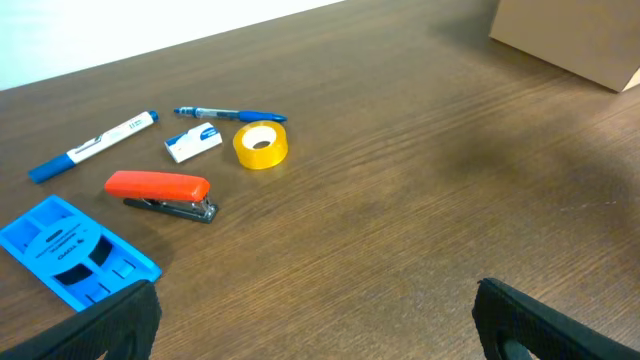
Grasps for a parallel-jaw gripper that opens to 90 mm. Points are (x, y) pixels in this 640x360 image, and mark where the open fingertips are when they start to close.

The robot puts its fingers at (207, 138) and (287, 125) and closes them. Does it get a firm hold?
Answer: No

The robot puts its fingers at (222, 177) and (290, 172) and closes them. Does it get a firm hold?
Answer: No

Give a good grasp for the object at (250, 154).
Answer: [[227, 156], [296, 139]]

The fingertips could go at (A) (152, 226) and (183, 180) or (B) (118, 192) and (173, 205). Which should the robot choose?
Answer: A

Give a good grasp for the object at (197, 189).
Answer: [[183, 227], [212, 191]]

